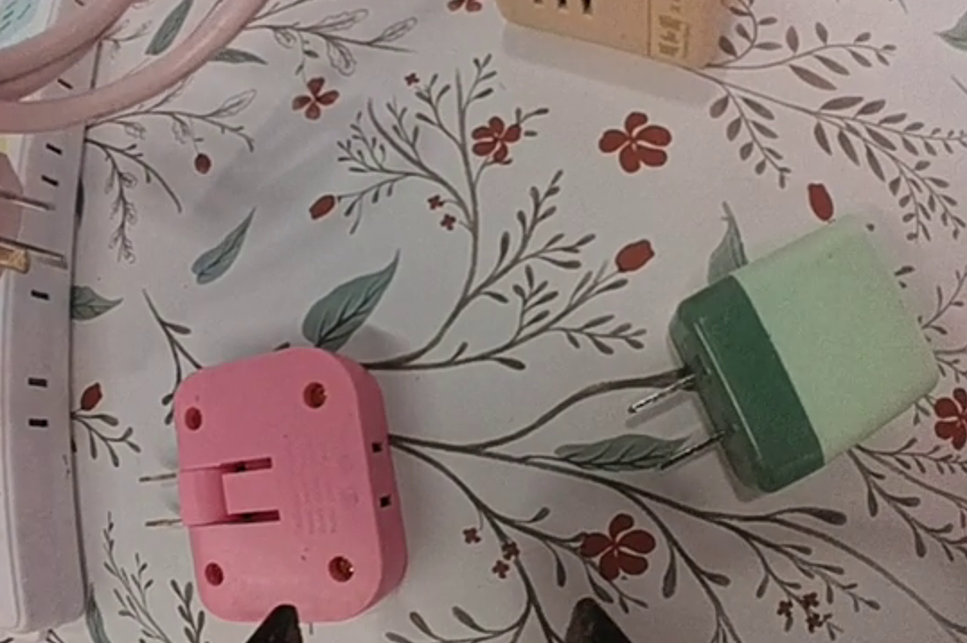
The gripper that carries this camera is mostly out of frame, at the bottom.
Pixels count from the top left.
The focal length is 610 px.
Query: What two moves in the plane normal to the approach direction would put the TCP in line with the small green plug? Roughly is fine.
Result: 3 inches right and 2 inches up.
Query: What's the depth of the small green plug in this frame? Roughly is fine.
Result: About 4 inches.
